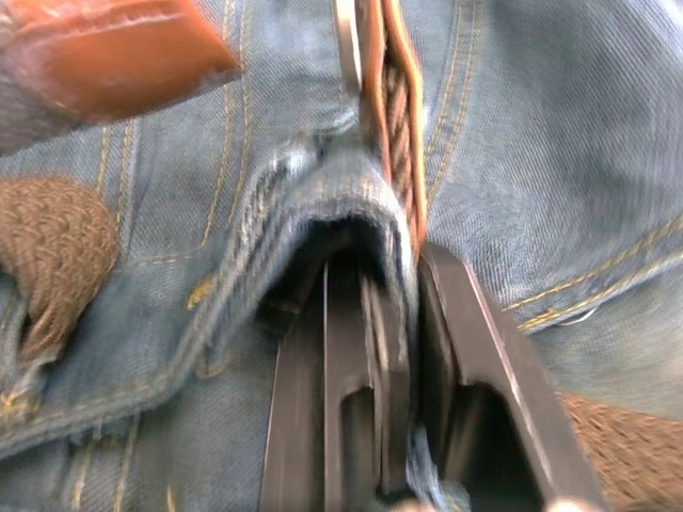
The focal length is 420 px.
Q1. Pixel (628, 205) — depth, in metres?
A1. 0.099

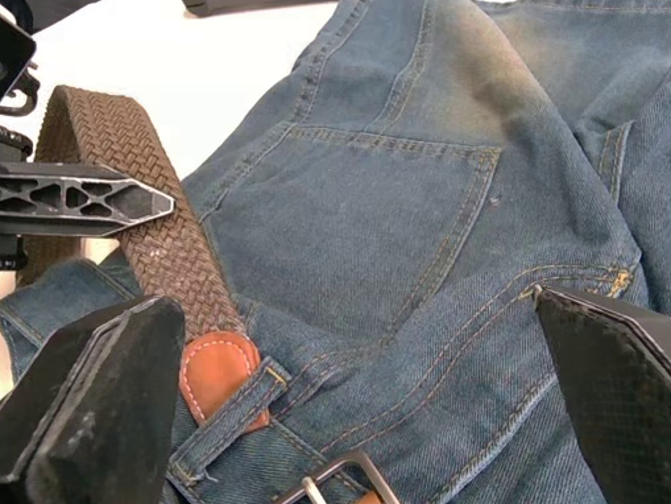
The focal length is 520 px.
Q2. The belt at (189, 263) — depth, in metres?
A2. 0.229

